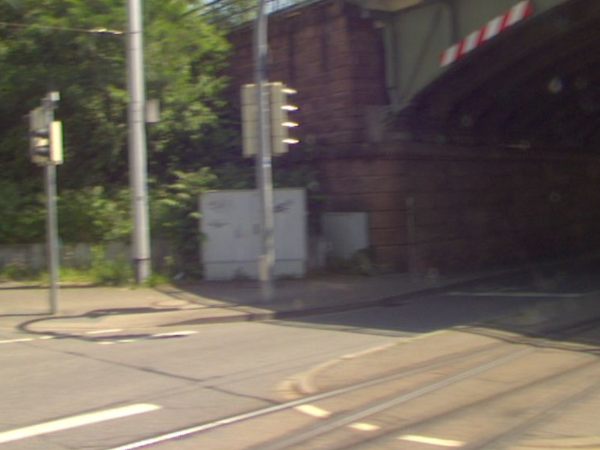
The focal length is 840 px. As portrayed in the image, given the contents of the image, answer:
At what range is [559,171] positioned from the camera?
2534 cm

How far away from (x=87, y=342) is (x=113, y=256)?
6.74 m

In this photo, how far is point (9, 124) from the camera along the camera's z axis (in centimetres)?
2027

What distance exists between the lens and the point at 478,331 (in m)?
9.49

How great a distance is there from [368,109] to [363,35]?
153cm

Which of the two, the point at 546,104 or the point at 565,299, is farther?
the point at 546,104

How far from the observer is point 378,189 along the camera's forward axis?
1792 centimetres

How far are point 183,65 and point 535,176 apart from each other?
10.3 meters

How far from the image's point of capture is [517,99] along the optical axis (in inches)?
845

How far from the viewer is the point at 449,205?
19875 mm

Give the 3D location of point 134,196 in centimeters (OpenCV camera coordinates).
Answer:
(-317, -53, 1584)

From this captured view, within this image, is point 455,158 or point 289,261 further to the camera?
point 455,158

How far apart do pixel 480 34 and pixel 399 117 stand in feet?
9.18

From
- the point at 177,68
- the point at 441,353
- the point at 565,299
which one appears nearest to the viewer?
the point at 441,353

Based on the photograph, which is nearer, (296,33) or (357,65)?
(357,65)

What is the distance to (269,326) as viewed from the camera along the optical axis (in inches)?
467

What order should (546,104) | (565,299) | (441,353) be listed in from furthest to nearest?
(546,104) > (565,299) > (441,353)

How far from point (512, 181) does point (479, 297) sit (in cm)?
860

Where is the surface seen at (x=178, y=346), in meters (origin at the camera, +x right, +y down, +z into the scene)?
(-1.43, 1.38, 9.85)

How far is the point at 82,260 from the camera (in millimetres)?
17140

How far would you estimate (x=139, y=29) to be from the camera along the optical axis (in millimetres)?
15813

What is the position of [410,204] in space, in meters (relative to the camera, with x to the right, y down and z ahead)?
(2.36, -0.44, 18.37)

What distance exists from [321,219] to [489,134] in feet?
22.2
